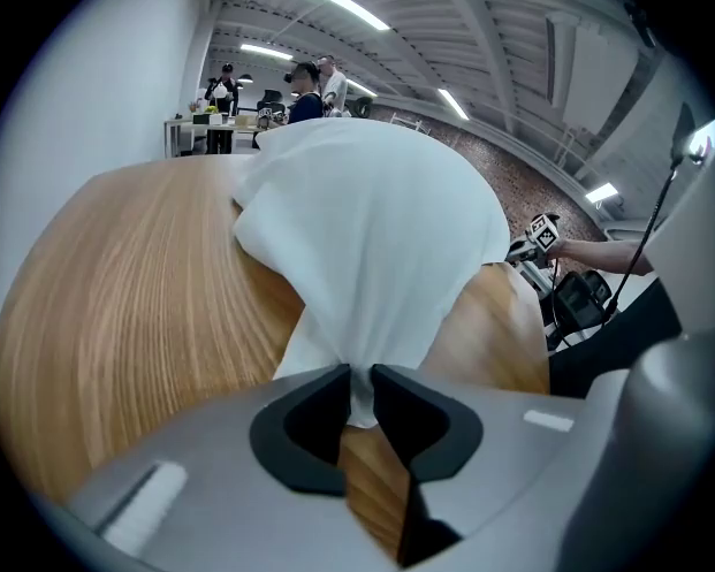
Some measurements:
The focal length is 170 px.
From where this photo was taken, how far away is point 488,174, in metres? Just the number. 3.26
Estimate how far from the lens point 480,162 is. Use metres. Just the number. 3.29
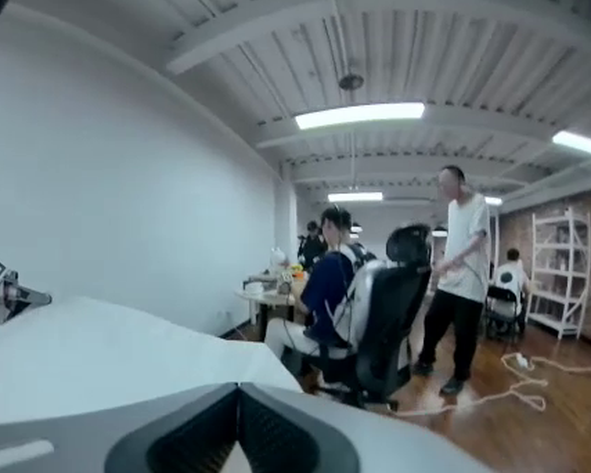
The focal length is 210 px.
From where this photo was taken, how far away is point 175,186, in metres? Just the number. 1.66
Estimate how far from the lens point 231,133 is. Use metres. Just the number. 2.45
